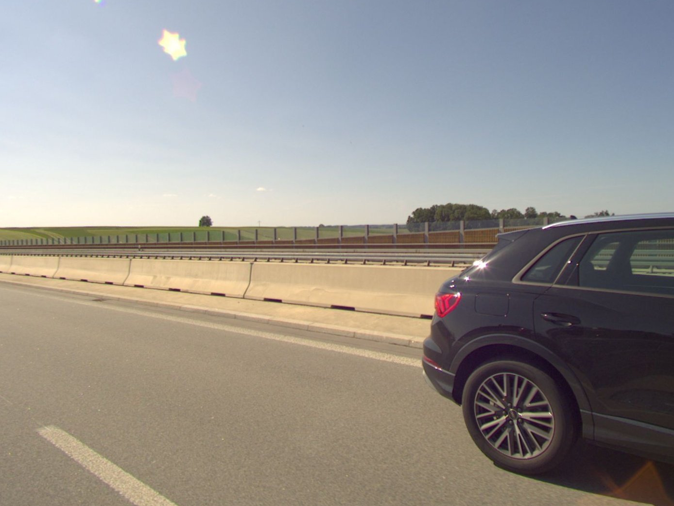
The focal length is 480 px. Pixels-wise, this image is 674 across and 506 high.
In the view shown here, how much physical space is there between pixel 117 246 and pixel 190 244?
43.0 ft

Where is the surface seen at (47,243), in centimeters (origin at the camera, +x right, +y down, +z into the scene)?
(-3696, -127, 6228)

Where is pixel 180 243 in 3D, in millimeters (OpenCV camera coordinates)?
(-13184, -831, 40875)

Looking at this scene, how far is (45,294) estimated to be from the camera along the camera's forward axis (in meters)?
15.8

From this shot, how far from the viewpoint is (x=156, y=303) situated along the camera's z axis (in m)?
11.7

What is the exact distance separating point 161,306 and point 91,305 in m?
2.46

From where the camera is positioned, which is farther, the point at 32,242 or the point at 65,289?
the point at 32,242

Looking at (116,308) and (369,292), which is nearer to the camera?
(369,292)

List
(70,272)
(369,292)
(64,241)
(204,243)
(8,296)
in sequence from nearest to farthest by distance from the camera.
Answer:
(369,292) → (8,296) → (70,272) → (204,243) → (64,241)

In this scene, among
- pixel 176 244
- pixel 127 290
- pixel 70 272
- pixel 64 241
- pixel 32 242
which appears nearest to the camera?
pixel 127 290

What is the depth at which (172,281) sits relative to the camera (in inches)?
526

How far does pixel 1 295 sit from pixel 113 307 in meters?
6.30

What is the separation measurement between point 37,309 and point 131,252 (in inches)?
1341

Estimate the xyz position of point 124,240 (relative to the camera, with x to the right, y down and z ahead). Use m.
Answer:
(-20.82, -1.25, 47.59)

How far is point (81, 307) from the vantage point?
11849 mm

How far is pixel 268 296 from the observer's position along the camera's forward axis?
34.6 feet

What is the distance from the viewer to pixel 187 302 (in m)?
11.2

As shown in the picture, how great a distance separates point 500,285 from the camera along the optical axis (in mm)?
3808

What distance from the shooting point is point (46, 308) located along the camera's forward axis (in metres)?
11.9

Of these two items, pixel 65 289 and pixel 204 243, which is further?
pixel 204 243

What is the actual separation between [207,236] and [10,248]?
50.7 metres

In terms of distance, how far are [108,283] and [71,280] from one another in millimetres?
3039

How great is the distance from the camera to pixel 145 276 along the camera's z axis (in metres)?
14.4
